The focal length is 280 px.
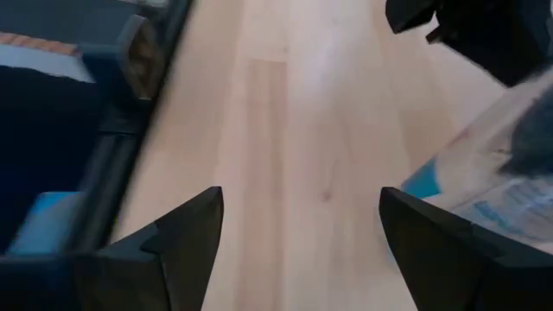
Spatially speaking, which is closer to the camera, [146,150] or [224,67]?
[146,150]

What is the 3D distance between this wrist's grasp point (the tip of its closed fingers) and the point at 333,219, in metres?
0.08

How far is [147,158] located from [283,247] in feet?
0.37

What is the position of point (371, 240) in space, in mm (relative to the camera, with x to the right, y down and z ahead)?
(61, 54, 179)

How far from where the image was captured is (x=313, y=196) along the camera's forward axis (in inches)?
7.54

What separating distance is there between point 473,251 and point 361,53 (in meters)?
0.25

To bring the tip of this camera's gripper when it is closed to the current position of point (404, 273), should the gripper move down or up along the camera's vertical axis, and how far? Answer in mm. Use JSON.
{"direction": "down", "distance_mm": 20}

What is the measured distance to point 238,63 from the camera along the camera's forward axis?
0.837 feet

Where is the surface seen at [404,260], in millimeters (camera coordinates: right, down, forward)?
(42, 34, 91)

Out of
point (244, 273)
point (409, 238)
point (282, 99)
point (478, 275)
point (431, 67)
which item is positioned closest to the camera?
point (478, 275)

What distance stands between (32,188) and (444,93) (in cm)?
33.0

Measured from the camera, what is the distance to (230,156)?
0.20 meters

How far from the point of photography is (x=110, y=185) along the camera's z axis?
176 mm

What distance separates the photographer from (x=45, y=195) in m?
0.17

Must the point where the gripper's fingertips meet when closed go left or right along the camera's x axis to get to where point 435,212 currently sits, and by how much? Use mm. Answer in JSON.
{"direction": "right", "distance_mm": 36}

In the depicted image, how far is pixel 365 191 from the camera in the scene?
0.646 feet

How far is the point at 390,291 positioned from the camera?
16.3 cm

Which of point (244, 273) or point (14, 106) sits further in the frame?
point (14, 106)

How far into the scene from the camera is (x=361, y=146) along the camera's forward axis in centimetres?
21.7

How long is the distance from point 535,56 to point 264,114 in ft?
0.54

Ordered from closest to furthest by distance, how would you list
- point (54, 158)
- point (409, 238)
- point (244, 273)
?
point (409, 238), point (244, 273), point (54, 158)

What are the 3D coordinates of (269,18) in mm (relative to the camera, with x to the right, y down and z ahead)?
(-8, -145, 296)

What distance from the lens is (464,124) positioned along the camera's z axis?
0.786ft

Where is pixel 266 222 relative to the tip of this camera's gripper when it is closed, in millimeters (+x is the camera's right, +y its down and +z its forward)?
(-17, 24, 70)

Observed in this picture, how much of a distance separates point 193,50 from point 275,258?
199 millimetres

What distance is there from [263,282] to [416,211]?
0.11 metres

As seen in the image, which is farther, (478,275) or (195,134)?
(195,134)
